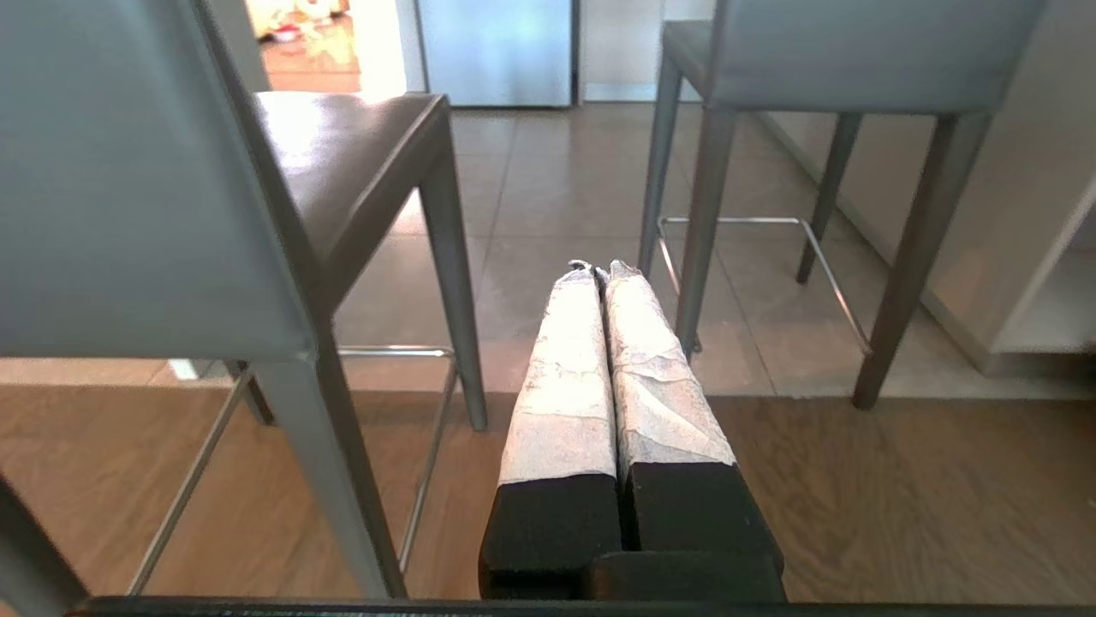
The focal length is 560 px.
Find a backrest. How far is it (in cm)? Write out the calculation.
Pixel: (919, 56)
Edge pixels: (711, 56), (1021, 56)
Apparent size = 1021 - 711 = 310 px
True size ≈ 37.9 cm
Distance = focal length × true size / apparent size = 560 × 37.9 / 310 = 68.5 cm
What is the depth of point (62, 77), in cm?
23.8
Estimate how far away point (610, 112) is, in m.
2.45
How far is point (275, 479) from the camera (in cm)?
93.1
